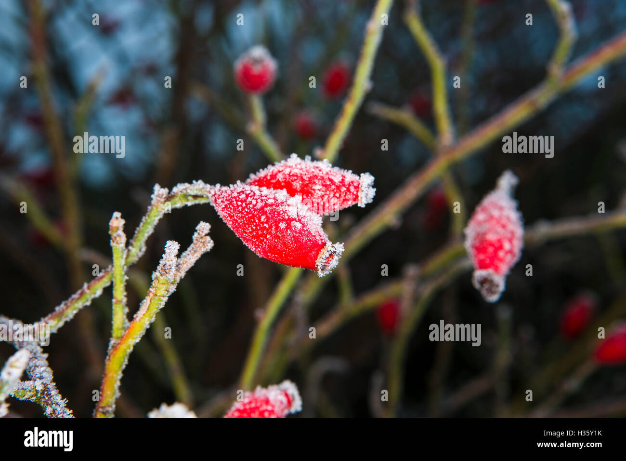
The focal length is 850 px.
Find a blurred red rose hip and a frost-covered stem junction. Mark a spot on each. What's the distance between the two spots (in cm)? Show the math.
Blurred red rose hip: at (495, 237), depth ≈ 16.6 cm
Frost-covered stem junction: at (148, 312), depth ≈ 13.3 cm
Difference in the image plane ≈ 6.2 cm
Depth difference = 16.6 − 13.3 = 3.3 cm
Total distance = √(difference in the image plane² + depth difference²) = √(6.2² + 3.3²) = 7.0 cm
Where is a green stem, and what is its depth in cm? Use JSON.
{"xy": [118, 277], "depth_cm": 13.7}
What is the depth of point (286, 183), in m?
0.138
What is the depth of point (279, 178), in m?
0.139
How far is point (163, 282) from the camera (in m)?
0.130
